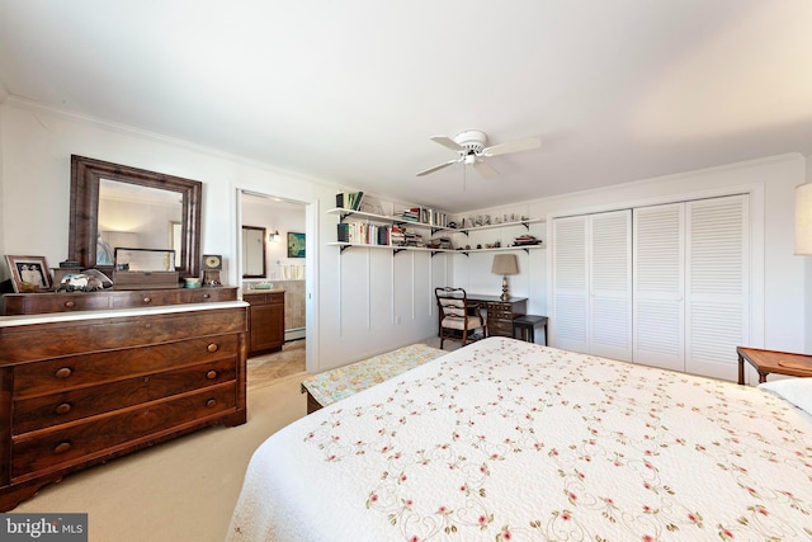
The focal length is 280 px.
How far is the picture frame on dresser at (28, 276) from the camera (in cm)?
176.4
